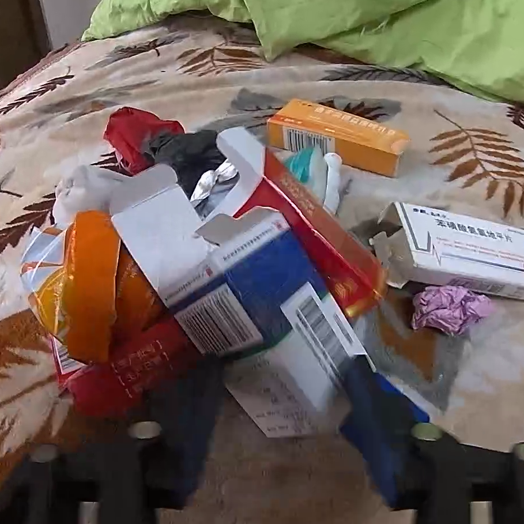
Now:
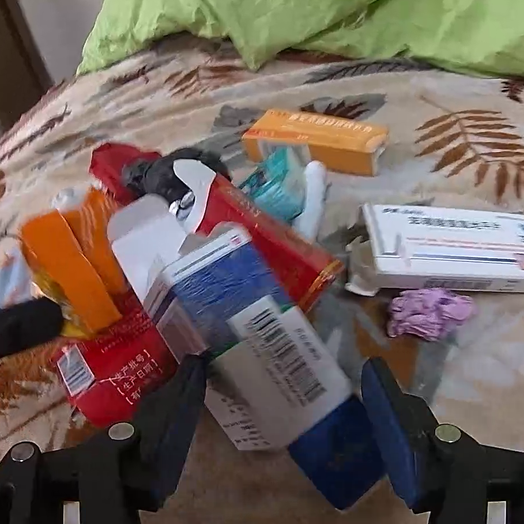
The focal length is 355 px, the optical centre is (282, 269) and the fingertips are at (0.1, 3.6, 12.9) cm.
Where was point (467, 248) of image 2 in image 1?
[486, 254]
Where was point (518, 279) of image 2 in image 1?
out of view
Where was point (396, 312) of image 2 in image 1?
[422, 305]
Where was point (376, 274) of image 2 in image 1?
[410, 267]
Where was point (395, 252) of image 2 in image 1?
[427, 249]
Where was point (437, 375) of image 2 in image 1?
[455, 367]
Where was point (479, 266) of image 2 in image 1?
[496, 271]
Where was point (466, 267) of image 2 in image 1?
[485, 271]
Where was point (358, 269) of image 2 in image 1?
[391, 261]
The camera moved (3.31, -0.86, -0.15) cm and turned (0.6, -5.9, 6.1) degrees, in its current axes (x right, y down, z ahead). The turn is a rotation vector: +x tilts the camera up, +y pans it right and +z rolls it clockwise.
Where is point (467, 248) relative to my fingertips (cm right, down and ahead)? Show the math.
Same point in image 1: (486, 254)
Lens distortion: too large to triangulate
Depth ≈ 15.7 cm
Right of the camera ≈ 9.1 cm
Down from the camera ≈ -1.0 cm
From the fingertips = (right, down, depth) - fingertips = (9.1, -1.0, 15.7) - (0.1, 3.6, 12.9) = (9.0, -4.6, 2.8) cm
If I closed now, would that point be between the fingertips? no
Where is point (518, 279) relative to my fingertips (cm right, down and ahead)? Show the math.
Same point in image 1: out of view, so can't triangulate
Depth ≈ 14.8 cm
Right of the camera ≈ 11.7 cm
Down from the camera ≈ 0.5 cm
From the fingertips = (right, down, depth) - fingertips = (11.7, 0.5, 14.8) - (0.1, 3.6, 12.9) = (11.6, -3.1, 1.9) cm
If I closed now, would that point be between the fingertips? no
